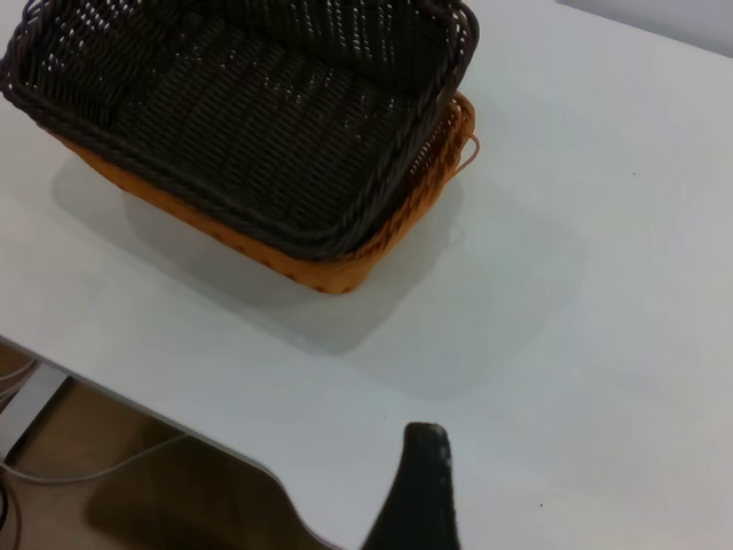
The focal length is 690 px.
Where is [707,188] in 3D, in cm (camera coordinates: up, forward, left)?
(8.0, 60.3, -29.7)

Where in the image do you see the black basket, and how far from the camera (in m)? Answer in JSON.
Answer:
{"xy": [253, 114], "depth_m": 0.559}

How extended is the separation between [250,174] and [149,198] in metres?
0.085

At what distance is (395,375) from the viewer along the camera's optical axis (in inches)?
20.28

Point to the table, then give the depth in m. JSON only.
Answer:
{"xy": [572, 288], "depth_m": 0.553}

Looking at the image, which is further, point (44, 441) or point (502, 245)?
point (44, 441)

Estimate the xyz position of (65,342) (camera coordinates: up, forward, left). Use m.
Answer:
(-0.046, 0.529, 0.222)

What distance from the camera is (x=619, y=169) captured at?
613 millimetres

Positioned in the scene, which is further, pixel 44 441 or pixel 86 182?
pixel 44 441

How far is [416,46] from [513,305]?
0.681 feet

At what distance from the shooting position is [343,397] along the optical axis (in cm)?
50.6

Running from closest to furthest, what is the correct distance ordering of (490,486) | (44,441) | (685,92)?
(490,486)
(685,92)
(44,441)

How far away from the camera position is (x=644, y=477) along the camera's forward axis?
1.570 ft

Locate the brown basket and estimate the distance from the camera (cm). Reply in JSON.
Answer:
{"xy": [331, 273], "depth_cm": 46.6}

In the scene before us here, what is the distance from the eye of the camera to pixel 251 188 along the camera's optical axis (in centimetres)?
53.2

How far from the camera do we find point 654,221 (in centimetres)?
58.5

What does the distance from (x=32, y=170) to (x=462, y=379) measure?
0.409 m

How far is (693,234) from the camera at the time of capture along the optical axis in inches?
22.81

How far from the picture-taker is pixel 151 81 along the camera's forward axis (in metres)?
0.578

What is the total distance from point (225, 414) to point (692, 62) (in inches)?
21.62
